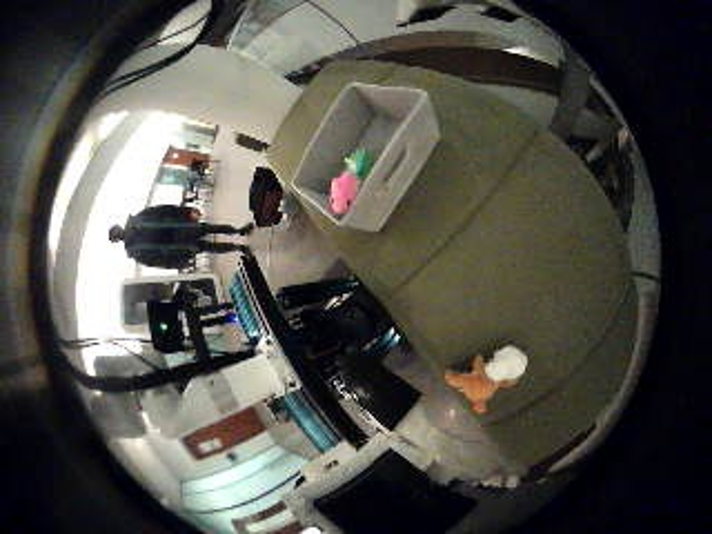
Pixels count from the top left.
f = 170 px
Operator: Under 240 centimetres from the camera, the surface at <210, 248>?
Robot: yes
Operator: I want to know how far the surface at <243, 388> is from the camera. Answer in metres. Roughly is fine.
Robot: 0.26 metres
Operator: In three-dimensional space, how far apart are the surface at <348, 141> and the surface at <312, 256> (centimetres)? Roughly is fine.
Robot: 98 centimetres
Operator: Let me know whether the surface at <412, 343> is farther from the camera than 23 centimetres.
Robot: yes
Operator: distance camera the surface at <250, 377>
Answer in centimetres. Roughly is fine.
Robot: 29 centimetres
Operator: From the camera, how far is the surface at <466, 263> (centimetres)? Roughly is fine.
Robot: 36 centimetres
